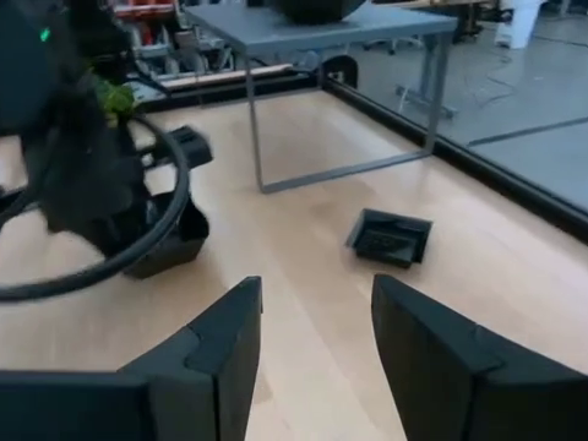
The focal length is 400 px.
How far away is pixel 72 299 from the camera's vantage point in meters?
0.304

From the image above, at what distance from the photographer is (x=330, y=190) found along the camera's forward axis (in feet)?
1.445

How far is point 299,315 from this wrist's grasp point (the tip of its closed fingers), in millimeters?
188

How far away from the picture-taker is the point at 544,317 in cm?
28.8

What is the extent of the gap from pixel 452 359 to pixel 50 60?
0.652 ft

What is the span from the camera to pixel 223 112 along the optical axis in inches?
25.77

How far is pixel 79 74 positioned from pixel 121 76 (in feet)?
1.489

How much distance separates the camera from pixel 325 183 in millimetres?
454

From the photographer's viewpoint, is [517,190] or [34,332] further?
[517,190]

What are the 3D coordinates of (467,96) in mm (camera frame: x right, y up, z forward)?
(1413, 1016, 3304)

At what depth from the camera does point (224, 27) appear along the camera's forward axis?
42.5cm

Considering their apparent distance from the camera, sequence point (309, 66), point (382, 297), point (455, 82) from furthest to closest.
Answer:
point (455, 82) > point (309, 66) > point (382, 297)

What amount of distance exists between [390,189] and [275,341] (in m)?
0.237

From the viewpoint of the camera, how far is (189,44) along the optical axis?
6.946 ft

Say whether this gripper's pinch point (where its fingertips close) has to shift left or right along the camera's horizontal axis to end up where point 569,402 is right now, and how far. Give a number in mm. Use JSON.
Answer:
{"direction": "right", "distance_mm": 25}

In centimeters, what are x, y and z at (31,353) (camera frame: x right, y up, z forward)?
(-18.2, -9.2, 26.3)

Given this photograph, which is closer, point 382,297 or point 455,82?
point 382,297

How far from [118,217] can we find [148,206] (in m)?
0.025

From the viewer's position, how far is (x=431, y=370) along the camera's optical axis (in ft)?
0.239

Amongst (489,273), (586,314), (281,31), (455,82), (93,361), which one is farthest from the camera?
(455,82)

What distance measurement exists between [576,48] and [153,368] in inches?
213.51

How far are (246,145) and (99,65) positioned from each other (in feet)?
0.918

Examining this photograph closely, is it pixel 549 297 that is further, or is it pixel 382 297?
pixel 549 297

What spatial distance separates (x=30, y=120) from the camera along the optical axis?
0.587ft

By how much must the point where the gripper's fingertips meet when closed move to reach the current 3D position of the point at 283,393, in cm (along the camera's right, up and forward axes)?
(-1.2, -8.6, 13.0)

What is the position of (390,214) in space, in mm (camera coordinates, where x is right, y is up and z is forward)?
(88, 5, 372)

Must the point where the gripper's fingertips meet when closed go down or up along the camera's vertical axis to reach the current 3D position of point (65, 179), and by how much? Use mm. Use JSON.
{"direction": "up", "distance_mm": 43}
